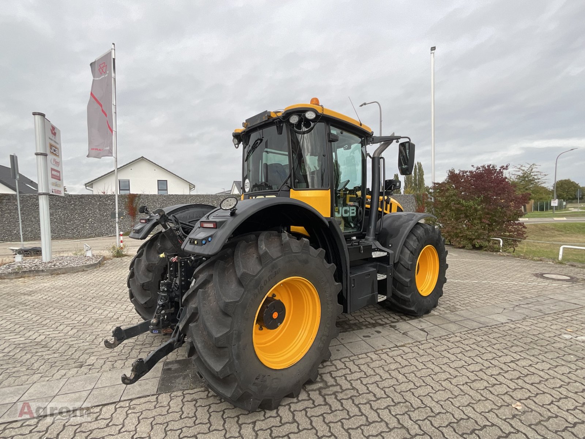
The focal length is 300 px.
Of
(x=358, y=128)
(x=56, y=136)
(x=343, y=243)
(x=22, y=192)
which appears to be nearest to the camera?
(x=343, y=243)

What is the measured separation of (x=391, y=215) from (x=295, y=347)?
7.66 feet

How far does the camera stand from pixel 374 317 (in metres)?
3.84

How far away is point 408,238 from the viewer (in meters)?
3.71

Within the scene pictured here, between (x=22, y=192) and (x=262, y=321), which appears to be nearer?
(x=262, y=321)

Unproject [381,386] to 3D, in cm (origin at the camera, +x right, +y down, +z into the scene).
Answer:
(70, 131, 235)

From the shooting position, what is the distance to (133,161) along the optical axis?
91.4ft

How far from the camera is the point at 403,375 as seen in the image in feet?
8.20

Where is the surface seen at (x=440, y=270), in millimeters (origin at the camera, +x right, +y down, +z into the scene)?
(2040, 710, 4133)

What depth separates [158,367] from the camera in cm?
264

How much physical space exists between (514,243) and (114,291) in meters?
11.2

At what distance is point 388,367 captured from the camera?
2609 mm

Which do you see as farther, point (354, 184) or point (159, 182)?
point (159, 182)

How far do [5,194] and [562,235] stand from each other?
30.5m

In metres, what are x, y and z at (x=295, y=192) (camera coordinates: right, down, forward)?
(0.03, -0.26, 2.91)

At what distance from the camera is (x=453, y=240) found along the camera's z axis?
416 inches

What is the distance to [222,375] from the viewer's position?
1790 mm

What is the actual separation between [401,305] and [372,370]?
4.41 ft

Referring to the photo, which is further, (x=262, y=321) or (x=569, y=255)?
(x=569, y=255)

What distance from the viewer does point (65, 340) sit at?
129 inches

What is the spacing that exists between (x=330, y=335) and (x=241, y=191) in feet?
6.66

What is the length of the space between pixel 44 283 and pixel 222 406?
5783 millimetres

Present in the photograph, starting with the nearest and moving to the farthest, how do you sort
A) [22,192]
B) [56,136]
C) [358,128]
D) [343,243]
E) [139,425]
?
[139,425], [343,243], [358,128], [56,136], [22,192]
